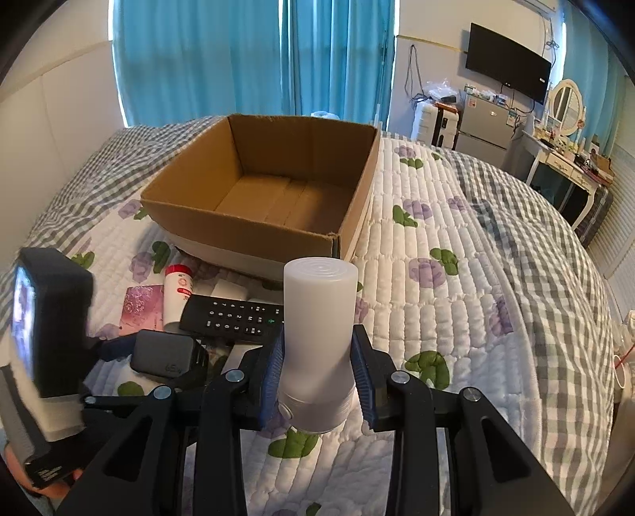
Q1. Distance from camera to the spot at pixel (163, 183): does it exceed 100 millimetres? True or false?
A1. True

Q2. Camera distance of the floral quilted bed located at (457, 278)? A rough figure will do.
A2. About 219 millimetres

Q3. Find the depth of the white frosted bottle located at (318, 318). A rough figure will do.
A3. About 94 millimetres

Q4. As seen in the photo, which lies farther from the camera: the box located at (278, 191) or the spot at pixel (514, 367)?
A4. The box located at (278, 191)

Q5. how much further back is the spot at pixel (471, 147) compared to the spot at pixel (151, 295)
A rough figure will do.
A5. About 1064 millimetres

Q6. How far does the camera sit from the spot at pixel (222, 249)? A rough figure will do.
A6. About 218 millimetres

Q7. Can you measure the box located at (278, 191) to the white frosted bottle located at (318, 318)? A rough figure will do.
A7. About 293 millimetres

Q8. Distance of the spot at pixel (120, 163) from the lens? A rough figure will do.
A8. About 388 millimetres

